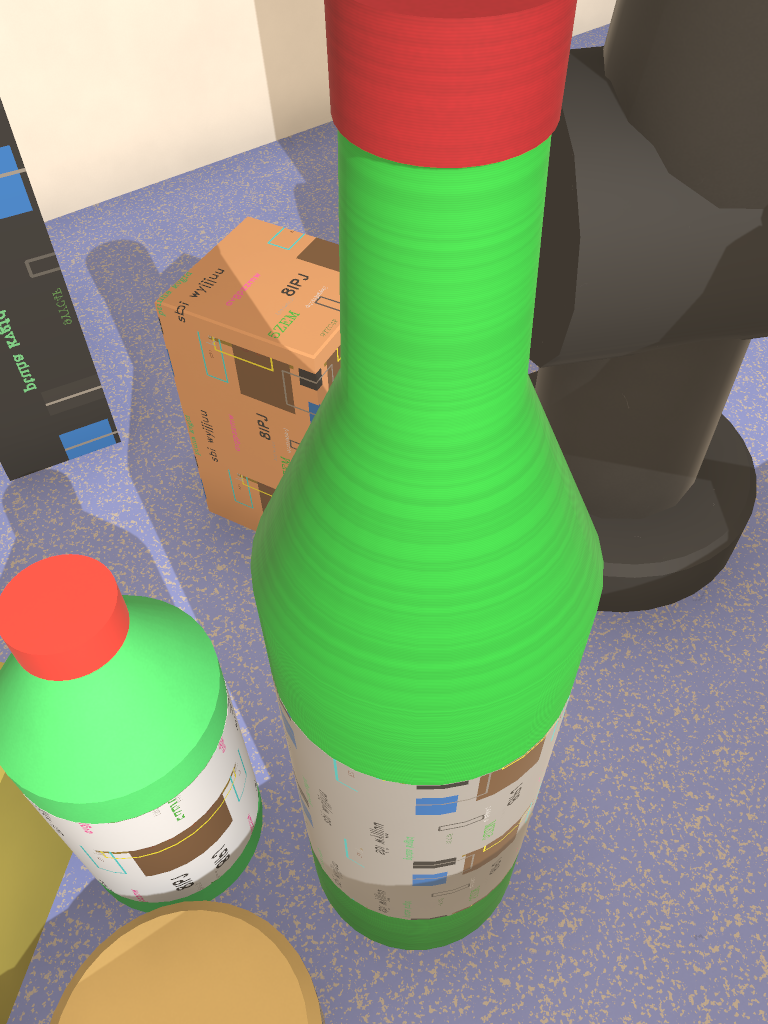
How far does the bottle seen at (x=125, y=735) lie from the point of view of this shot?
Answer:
236 millimetres
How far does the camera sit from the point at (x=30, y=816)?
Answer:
299 millimetres
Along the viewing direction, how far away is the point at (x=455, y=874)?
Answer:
250 millimetres
